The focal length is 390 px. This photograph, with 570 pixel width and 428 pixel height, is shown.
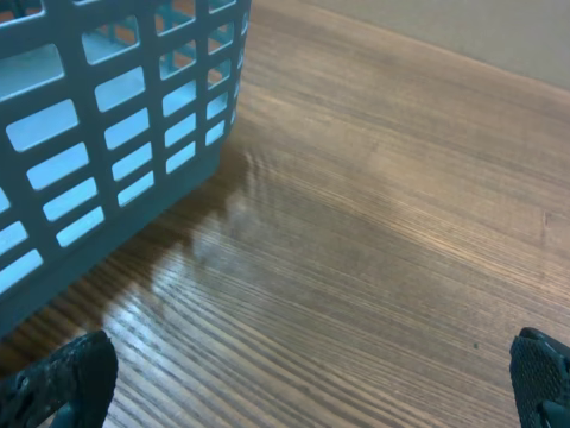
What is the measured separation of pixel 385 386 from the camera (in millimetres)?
218

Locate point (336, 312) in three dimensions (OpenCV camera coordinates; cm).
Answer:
(3.4, 6.3, 24.7)

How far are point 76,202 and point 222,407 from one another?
0.129 metres

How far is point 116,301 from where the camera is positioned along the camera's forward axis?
24.1 cm

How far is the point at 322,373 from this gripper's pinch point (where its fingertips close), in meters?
0.139

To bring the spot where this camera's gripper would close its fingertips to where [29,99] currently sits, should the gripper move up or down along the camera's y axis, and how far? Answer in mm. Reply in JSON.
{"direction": "up", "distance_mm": 75}

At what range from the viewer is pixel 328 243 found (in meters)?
0.284

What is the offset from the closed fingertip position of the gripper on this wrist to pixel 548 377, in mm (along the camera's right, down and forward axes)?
(46, -1, -23)

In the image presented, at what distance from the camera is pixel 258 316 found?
9.49 inches

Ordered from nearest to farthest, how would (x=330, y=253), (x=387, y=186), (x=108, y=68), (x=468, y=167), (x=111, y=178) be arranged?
1. (x=108, y=68)
2. (x=111, y=178)
3. (x=330, y=253)
4. (x=387, y=186)
5. (x=468, y=167)

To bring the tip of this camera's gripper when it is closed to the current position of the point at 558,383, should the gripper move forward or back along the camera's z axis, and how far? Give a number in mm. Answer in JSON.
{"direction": "back", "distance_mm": 26}

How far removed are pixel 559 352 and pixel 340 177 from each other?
266 mm

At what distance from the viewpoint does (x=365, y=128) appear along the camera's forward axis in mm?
384

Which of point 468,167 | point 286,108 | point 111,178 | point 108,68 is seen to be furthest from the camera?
point 286,108

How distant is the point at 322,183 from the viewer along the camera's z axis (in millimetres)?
325

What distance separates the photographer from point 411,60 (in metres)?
0.496

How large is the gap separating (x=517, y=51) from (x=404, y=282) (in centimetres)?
41.8

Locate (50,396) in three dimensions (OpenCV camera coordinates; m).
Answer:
(-0.045, 0.035, 0.077)

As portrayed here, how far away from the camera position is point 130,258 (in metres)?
0.263

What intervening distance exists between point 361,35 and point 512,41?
201mm

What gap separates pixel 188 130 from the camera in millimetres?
246

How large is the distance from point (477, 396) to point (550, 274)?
127 mm

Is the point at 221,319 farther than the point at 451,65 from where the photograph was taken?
No

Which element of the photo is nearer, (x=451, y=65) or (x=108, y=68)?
(x=108, y=68)

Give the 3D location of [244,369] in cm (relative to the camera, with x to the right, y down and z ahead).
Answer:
(-2.3, 8.8, 22.0)

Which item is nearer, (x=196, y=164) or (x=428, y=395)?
(x=428, y=395)

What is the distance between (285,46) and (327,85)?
0.094 metres
